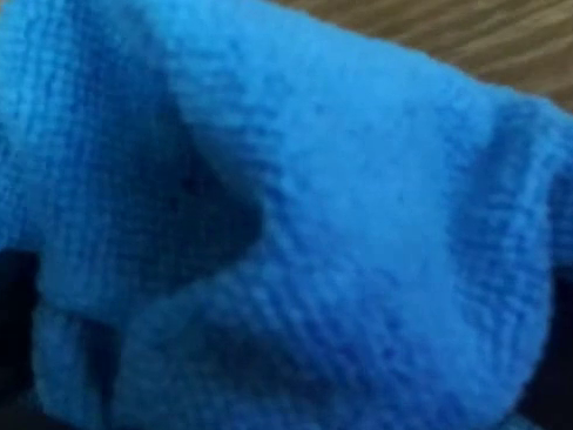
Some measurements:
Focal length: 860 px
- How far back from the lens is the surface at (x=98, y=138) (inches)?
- 4.4 in
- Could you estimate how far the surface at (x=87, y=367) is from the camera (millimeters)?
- 116 mm
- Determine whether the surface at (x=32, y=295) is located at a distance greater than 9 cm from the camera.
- yes
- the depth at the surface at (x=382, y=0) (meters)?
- 0.149 m
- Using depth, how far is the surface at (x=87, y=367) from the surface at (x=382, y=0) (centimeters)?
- 7.8 cm
